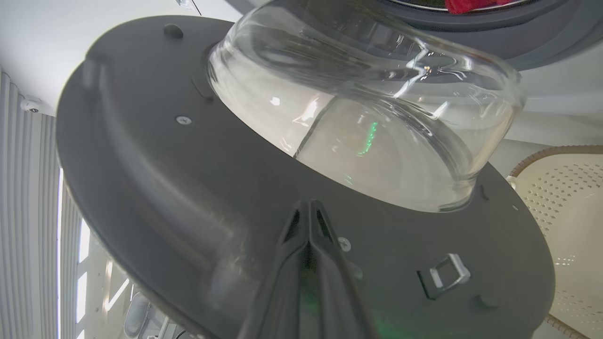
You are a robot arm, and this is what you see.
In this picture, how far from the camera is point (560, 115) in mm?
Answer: It's roughly 318mm from the lens.
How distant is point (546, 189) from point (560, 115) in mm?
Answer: The distance is about 119mm.
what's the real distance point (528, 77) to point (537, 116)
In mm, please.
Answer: It comes to 125mm.
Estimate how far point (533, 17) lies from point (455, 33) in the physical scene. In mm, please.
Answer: I'd say 86mm.
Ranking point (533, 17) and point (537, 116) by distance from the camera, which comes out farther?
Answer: Point (537, 116), it's more distant.
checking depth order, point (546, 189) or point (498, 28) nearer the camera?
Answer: Going with point (498, 28).
